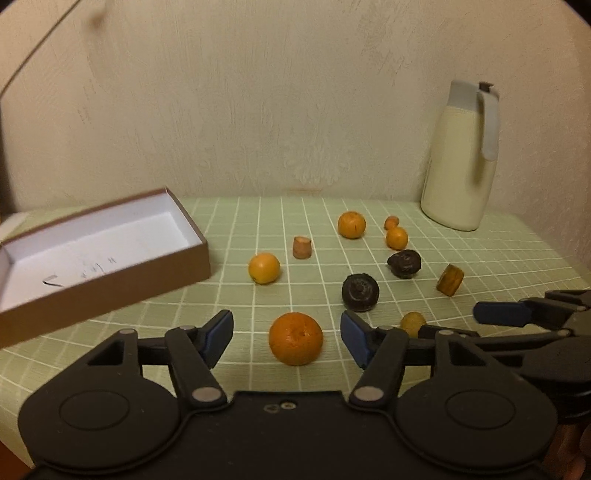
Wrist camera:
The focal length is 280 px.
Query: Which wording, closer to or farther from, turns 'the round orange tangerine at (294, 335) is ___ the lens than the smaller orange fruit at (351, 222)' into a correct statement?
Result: closer to
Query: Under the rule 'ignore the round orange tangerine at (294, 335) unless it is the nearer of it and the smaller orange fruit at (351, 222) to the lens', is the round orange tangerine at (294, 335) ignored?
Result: no
